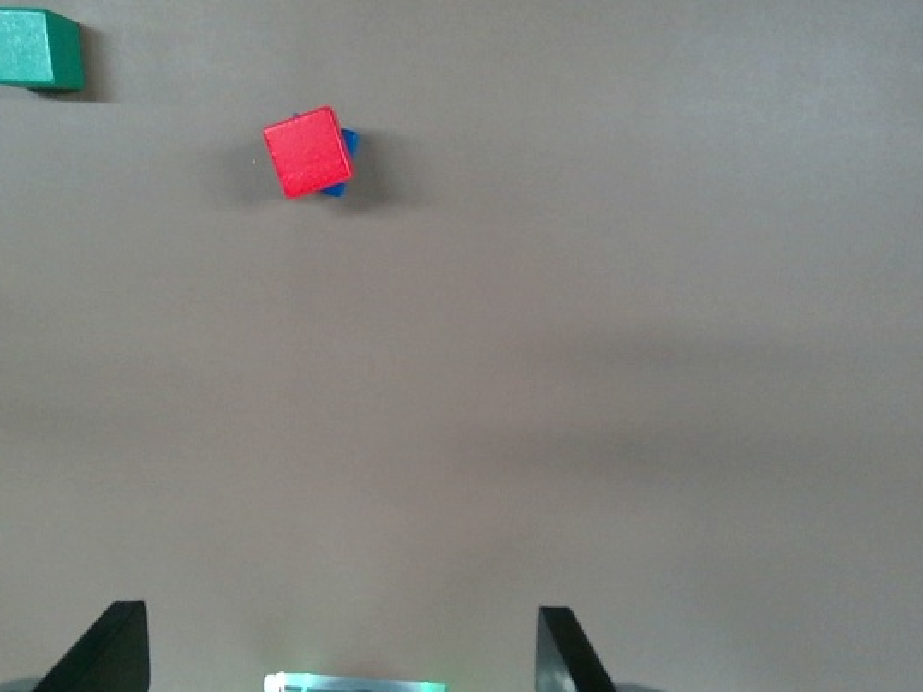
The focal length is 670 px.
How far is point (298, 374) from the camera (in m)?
0.599
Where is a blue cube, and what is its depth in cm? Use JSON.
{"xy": [351, 139], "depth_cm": 49.8}
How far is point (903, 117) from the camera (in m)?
0.526
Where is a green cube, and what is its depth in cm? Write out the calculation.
Pixel: (29, 48)
Edges: (29, 88), (33, 10)
Size in pixels = √((33 − 29)² + (88 − 10)²) = 78 px
Physical size ≈ 5.2 cm
Distance = focal length × physical size ÷ size in pixels = 670 × 5.2 ÷ 78 = 44.7 cm
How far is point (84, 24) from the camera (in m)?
0.511
